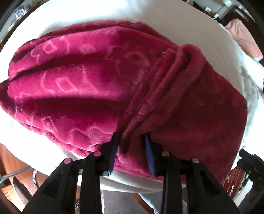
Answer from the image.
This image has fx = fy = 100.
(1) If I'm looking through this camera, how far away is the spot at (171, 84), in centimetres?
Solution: 10.6 cm
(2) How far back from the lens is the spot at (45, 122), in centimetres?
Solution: 10.0 cm
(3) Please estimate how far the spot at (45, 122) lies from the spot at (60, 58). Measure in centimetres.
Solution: 9.9 cm
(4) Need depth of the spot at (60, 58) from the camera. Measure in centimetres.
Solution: 11.7 cm
